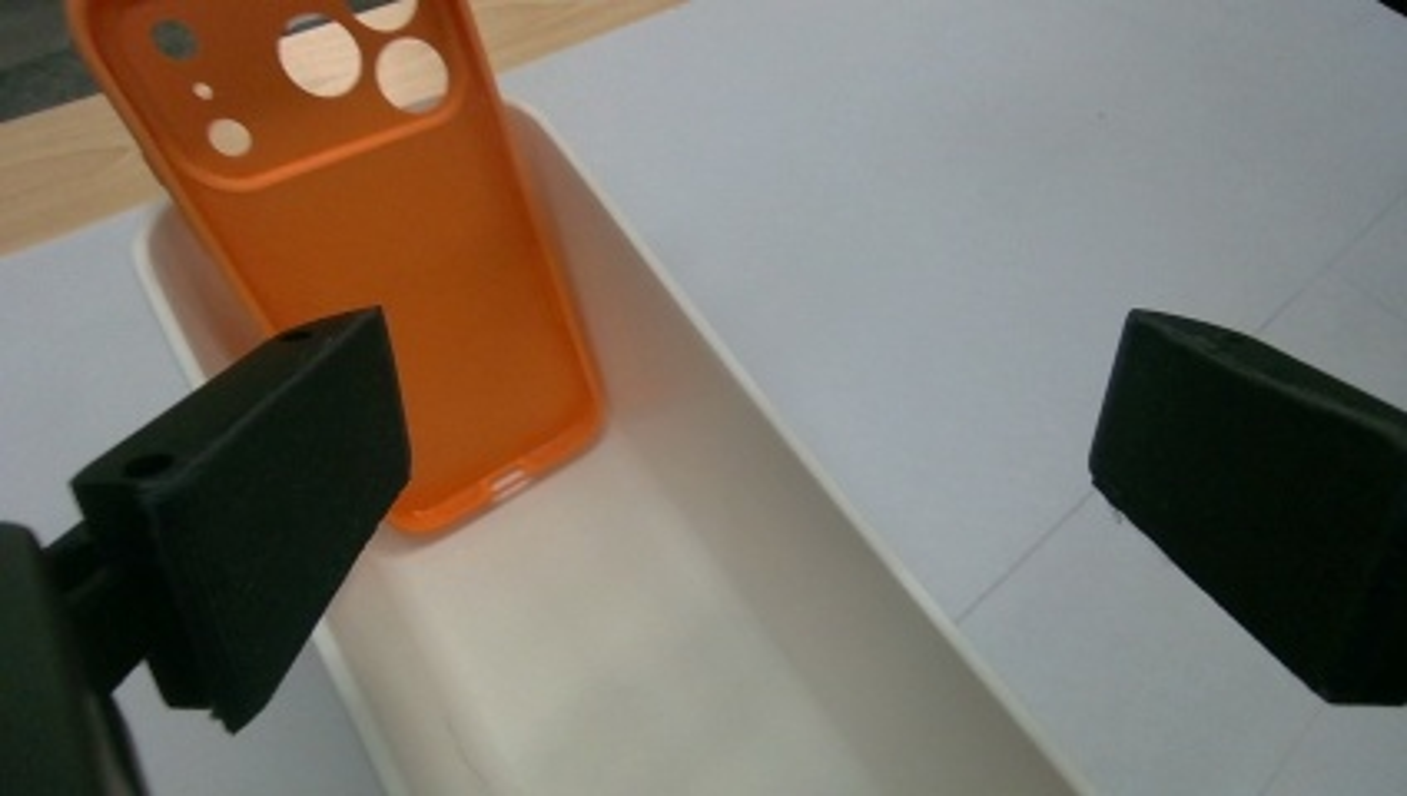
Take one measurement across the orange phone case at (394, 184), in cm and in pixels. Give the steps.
Real span ≈ 7.5 cm
Endpoints: (232, 284), (501, 120)
Span in pixels = √((501 − 232)² + (284 − 120)²) = 315 px
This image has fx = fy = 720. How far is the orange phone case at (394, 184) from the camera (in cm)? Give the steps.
Depth = focal length × real span ÷ span in pixels = 720 × 7.5 ÷ 315 = 17.1 cm
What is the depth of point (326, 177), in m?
0.17
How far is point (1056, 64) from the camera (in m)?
0.38
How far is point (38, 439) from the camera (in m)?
0.22
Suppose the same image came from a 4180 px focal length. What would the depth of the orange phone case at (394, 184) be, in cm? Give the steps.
Depth = focal length × real span ÷ span in pixels = 4180 × 7.5 ÷ 315 = 99.5 cm
